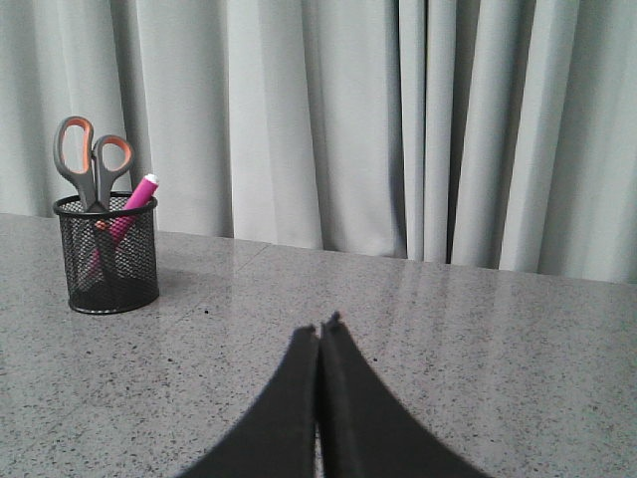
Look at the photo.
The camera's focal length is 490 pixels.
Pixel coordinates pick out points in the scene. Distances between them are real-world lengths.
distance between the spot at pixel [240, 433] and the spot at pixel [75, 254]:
43.0cm
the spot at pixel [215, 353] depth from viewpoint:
39.3cm
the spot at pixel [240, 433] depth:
7.1cm
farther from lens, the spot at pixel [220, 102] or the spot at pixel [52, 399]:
the spot at pixel [220, 102]
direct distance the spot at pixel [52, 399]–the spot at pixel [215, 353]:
11.5cm
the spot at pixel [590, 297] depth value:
53.2cm
